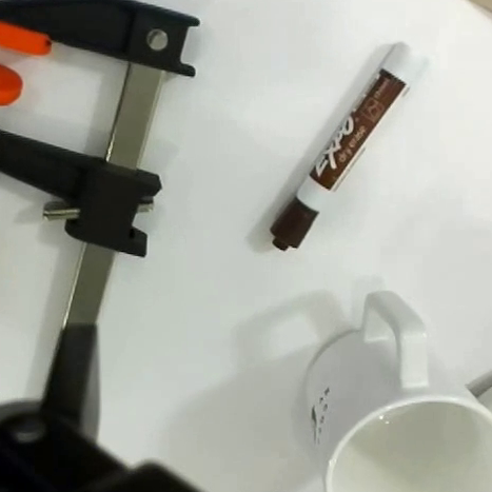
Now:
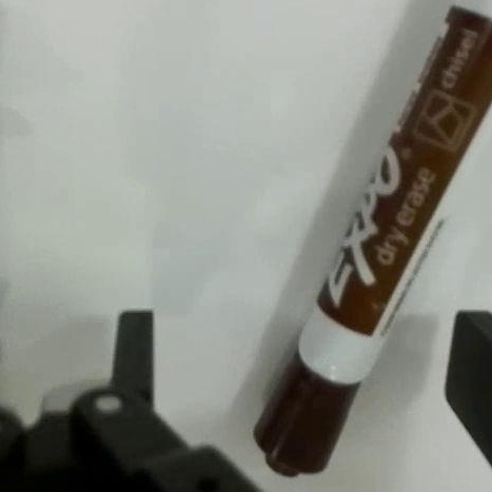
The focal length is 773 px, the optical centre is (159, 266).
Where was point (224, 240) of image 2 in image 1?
[273, 145]
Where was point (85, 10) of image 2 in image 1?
[243, 40]
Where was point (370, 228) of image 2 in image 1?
[337, 146]
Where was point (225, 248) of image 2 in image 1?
[273, 148]
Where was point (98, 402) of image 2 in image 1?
on the gripper
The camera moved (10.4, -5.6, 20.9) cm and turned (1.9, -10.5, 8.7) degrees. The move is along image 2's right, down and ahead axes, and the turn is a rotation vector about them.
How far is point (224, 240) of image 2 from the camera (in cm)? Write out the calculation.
Match in image 1: (273, 145)
Lens distortion: small
Without the rotation = (273, 145) rotated by (-1.9, 10.5, -8.7) degrees = (403, 139)
Parallax in x = 403 - 224 = 179 px
Pixels from centre = 403 - 159 = 244 px
Depth = (focal length * move right - pixels from centre * move ahead) / parallax = (773 * 10.4 - 244 * 20.9) / 179 = (8039.2 - 5099.6) / 179 = 2939.6 / 179 = 16.4 cm
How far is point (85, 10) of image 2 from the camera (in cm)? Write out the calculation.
Match in image 1: (243, 40)
Lens distortion: small
Without the rotation = (243, 40) rotated by (-1.9, 10.5, -8.7) degrees = (354, 39)
Parallax in x = 354 - 85 = 269 px
Pixels from centre = 354 - 159 = 195 px
Depth = (focal length * move right - pixels from centre * move ahead) / parallax = (773 * 10.4 - 195 * 20.9) / 269 = (8039.2 - 4075.5) / 269 = 3963.7 / 269 = 14.7 cm
